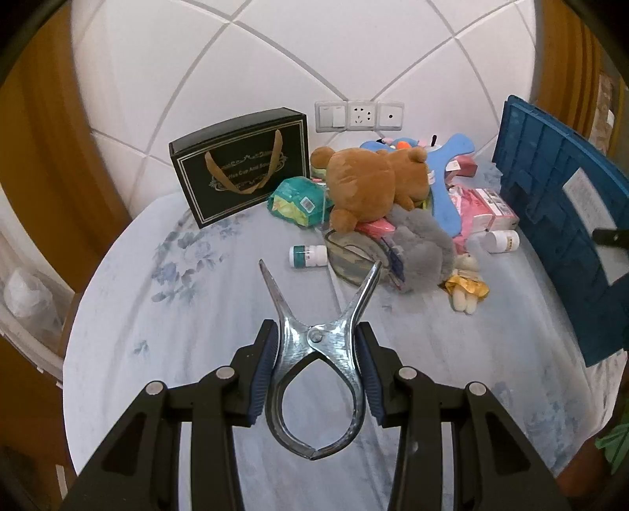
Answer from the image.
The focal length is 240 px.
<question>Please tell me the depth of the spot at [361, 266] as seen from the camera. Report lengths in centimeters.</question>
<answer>36 cm</answer>
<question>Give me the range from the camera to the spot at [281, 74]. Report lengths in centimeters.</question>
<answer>45 cm</answer>
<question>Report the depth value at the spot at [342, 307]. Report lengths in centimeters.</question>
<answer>34 cm</answer>
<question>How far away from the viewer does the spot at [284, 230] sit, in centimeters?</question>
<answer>47 cm</answer>
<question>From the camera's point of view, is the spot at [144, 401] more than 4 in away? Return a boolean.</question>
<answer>False</answer>
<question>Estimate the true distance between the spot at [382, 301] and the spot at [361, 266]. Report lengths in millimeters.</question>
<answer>62 mm</answer>
